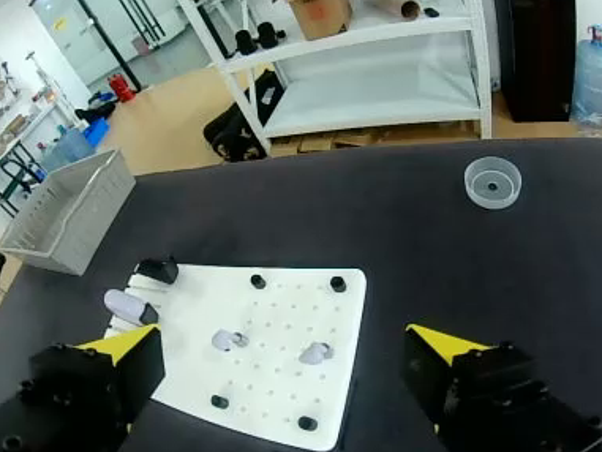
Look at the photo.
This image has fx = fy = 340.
Please tell me the depth of the spot at x=267, y=207 as seen from the camera. Use a full sentence.
Answer: The camera sees the spot at x=267, y=207 at a depth of 39.8cm.
camera to the spot at x=406, y=97 longer than camera to the spot at x=210, y=271?
Answer: Yes.
Find the depth of the spot at x=95, y=296. Use a full sentence.
Answer: The camera sees the spot at x=95, y=296 at a depth of 41.4cm.
Between the spot at x=365, y=128 and the spot at x=579, y=223, which is further from where the shot was taken? Use a full sentence.
Answer: In this photo, of the spot at x=579, y=223 and the spot at x=365, y=128, the more distant one is the spot at x=365, y=128.
What depth would a depth sensor at the camera report for the spot at x=304, y=403? Use a full sentence.
Answer: From the viewpoint of this photo, the spot at x=304, y=403 is 23.3cm away.
Measure the straight-line distance from the spot at x=267, y=207 to the spot at x=210, y=271. Use a full sentence.
Answer: The real-world distance between the spot at x=267, y=207 and the spot at x=210, y=271 is approximately 10.2cm.
